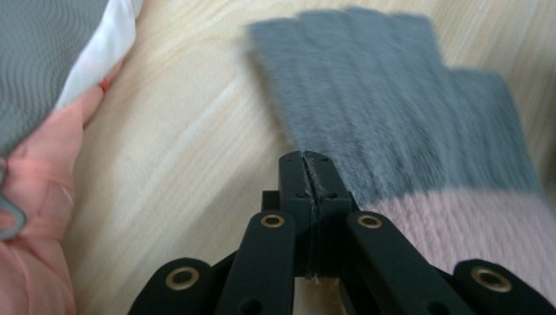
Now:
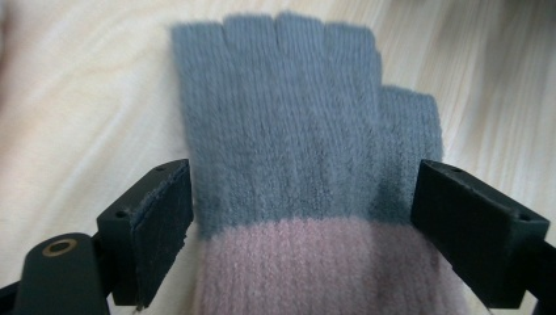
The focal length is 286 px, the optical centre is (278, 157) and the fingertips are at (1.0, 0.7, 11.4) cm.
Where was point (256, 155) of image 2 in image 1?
[365, 141]
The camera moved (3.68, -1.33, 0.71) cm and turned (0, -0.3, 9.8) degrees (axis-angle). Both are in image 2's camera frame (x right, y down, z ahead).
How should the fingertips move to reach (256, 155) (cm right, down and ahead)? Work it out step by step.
In image 1: (365, 141)
Lens distortion: small
With the camera's turn undone = (365, 141) rotated by (0, 0.3, -9.8) degrees = (363, 126)
Shift in x = 363 - 256 = 107 px
Pixels from centre = 363 - 278 = 85 px
Depth = (focal length * move right - pixels from centre * move ahead) / shift = (286 * 3.68 - 85 * 0.71) / 107 = (1052.48 - 60.35) / 107 = 992.13 / 107 = 9.3 cm
Right of the camera = (x - centre x) * depth / focal length = (256 - 278) * 9.3 / 286 = -0.7 cm
Down from the camera = (y - centre y) * depth / focal length = (155 - 157) * 9.3 / 286 = -0.1 cm
Offset = (right, down, depth) - fingertips = (-0.7, -0.1, 9.3) - (1.0, 0.7, 11.4) = (-1.7, -0.8, -2.1) cm
Would closing now pinch that exact spot? maybe
